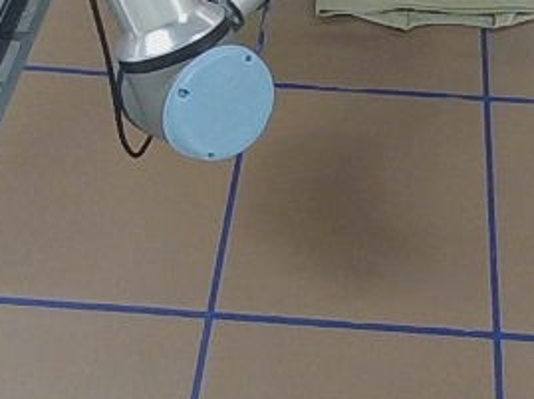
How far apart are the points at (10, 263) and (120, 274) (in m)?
0.162
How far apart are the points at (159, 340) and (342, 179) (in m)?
0.354
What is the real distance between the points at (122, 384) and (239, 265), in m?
0.219
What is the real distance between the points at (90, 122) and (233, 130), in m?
0.578
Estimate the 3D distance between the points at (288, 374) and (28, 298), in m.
0.386
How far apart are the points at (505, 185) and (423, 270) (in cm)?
19.7
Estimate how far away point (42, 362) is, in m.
0.984
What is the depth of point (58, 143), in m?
1.184
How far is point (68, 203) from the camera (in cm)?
112.3
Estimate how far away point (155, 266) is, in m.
1.062
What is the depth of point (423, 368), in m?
0.982
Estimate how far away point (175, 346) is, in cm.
100.0
